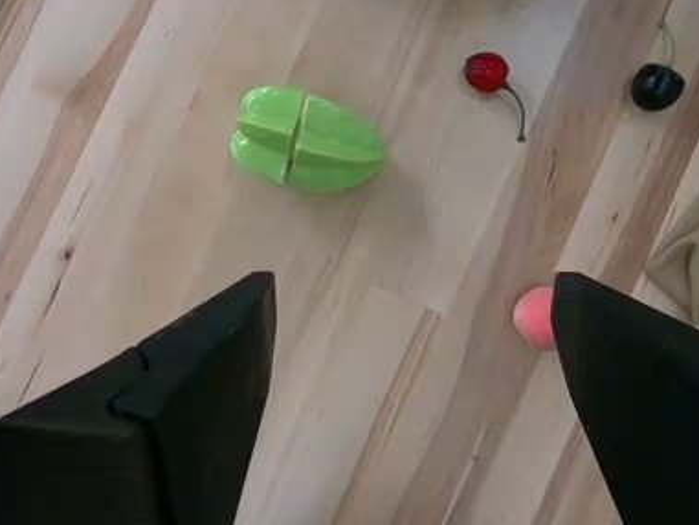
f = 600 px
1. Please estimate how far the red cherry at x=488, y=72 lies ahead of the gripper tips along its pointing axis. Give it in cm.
Along the gripper's pointing direction, the red cherry at x=488, y=72 lies ahead of the fingertips by 22 cm.
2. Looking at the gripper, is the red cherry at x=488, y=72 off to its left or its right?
The lateral correction needed for the red cherry at x=488, y=72 is to the right.
